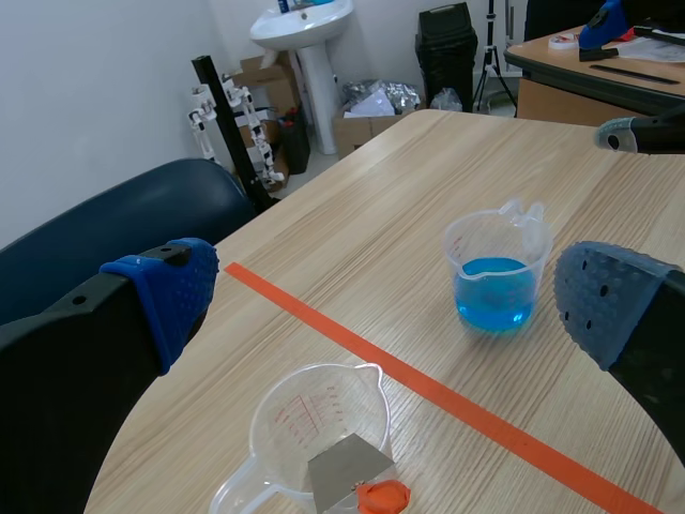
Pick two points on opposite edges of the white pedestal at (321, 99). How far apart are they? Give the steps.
Actual size: about 16.9 cm
Edge pixels: (310, 102), (338, 96)
Apparent size = sqrt((338 - 310)^2 + (102 - 96)^2) = 29 px
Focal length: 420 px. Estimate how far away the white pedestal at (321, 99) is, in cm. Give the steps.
Distance = focal length * actual size / apparent size = 420 * 16.9 / 29 = 244.8 cm
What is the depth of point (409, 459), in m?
0.324
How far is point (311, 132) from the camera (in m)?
2.673
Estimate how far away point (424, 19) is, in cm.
219.7
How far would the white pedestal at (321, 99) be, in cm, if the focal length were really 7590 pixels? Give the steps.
Distance = focal length * actual size / apparent size = 7590 * 16.9 / 29 = 4423.1 cm
